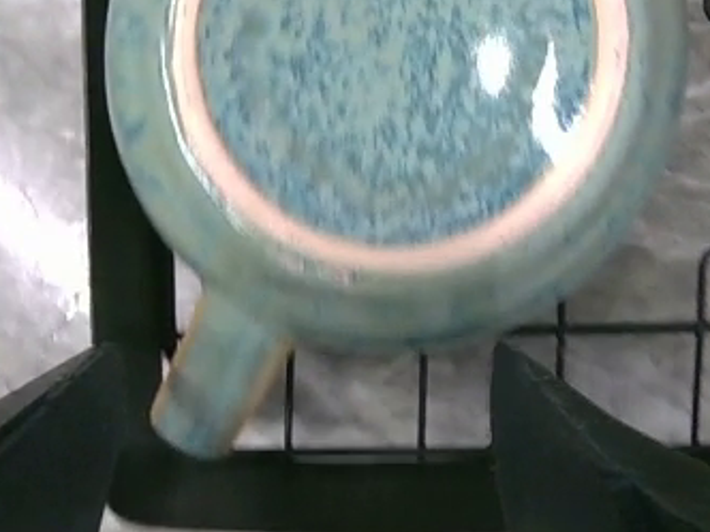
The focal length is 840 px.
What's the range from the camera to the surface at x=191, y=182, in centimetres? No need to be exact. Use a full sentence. The surface at x=191, y=182 lies at roughly 13 centimetres from the camera.
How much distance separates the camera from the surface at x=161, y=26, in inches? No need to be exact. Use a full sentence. Seen from the camera, the surface at x=161, y=26 lies at a depth of 5 inches.
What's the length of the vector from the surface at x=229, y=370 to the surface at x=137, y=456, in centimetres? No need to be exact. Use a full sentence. The vector from the surface at x=229, y=370 to the surface at x=137, y=456 has a length of 4 centimetres.
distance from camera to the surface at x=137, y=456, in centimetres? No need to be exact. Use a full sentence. The estimated depth of the surface at x=137, y=456 from the camera is 19 centimetres.
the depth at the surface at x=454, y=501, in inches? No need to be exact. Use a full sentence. Looking through the camera, the surface at x=454, y=501 is about 8 inches away.
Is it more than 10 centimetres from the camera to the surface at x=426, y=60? Yes
